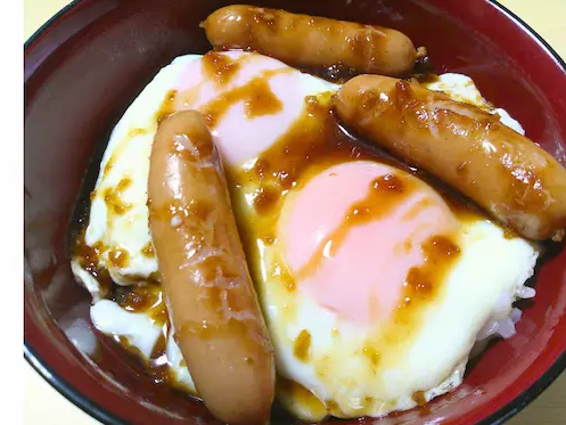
How wide is the fried egg at pixel 311,243 from the gripper's point of view?
115 millimeters
open gripper how much for the egg yolk at pixel 360,236?
42 millimeters
depth of the sausage at pixel 465,153
203 millimeters
